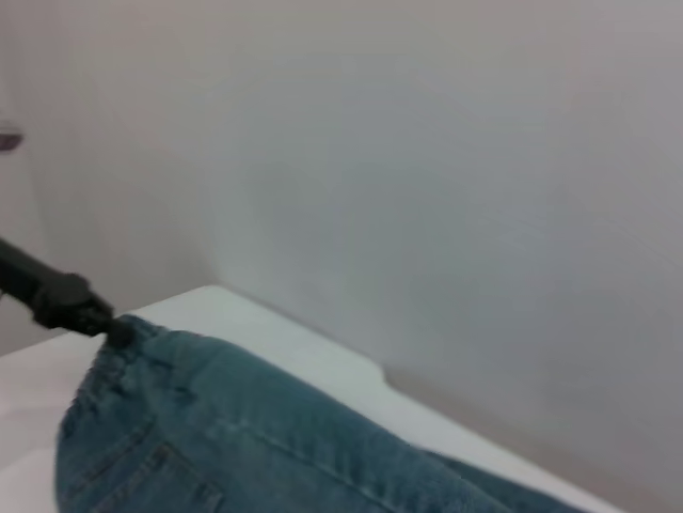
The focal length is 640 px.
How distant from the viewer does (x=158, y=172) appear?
0.955 m

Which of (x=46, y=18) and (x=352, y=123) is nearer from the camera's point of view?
(x=352, y=123)

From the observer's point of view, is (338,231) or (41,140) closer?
(338,231)

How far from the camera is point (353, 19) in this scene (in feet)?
1.898

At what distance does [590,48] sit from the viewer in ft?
1.415

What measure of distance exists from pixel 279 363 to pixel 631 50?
48.3 centimetres

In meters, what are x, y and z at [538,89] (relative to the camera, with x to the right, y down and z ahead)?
(0.137, -0.121, 0.469)

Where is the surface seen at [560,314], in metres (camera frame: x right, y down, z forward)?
(0.168, 0.045, 0.513)

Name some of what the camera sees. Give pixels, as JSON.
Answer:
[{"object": "denim", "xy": [247, 429]}]

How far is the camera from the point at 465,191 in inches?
21.53

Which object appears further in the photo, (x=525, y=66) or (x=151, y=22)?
(x=151, y=22)

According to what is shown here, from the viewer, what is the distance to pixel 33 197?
1.439m

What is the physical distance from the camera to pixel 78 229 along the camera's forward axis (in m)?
1.286

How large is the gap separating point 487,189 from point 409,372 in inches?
9.22

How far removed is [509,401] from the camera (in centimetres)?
58.3

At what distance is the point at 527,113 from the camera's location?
481 millimetres

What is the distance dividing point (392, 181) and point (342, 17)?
0.504ft

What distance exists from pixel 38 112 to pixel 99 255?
29.9 centimetres
